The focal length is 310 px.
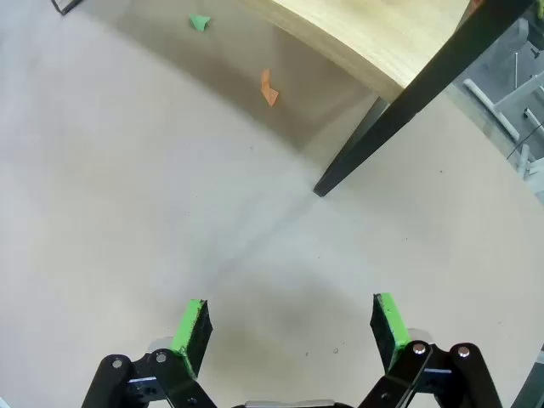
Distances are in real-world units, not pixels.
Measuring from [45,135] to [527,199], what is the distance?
1.901 feet

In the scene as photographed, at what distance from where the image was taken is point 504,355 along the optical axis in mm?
268

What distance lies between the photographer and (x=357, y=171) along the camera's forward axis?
10.98 inches

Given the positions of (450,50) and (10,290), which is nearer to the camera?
(450,50)

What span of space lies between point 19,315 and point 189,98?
28.1 centimetres

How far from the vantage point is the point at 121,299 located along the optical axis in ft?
0.78

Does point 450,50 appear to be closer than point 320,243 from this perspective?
Yes

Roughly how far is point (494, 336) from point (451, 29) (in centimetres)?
32.8

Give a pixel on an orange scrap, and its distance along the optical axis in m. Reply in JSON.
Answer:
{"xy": [267, 89], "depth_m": 0.282}

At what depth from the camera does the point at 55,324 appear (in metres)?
0.23

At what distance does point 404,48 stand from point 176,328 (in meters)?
0.26

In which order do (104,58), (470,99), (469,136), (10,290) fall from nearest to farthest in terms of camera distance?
(10,290)
(104,58)
(469,136)
(470,99)

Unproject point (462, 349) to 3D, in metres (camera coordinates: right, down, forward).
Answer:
(0.066, 0.047, 0.083)

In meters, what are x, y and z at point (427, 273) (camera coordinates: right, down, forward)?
(0.155, 0.061, 0.272)

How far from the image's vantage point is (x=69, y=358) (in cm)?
22.2

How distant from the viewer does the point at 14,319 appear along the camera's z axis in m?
0.22

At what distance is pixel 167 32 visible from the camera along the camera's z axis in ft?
0.93

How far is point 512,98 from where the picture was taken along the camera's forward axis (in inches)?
47.79
